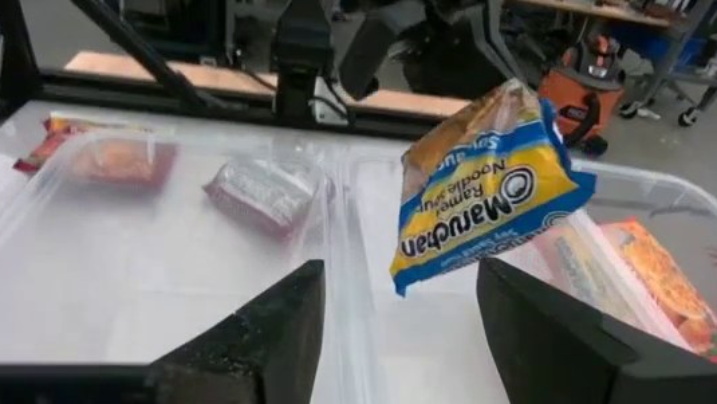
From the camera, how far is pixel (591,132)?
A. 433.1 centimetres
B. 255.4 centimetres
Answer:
B.
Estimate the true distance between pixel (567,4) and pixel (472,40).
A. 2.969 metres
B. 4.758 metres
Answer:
A.
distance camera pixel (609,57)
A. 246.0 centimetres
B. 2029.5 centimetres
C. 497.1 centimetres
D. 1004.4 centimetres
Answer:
A.
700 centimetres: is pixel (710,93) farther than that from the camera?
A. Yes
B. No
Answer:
B.
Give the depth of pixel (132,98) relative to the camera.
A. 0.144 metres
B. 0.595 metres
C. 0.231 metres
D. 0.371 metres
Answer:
B.
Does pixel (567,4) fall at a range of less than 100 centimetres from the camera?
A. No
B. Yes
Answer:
A.
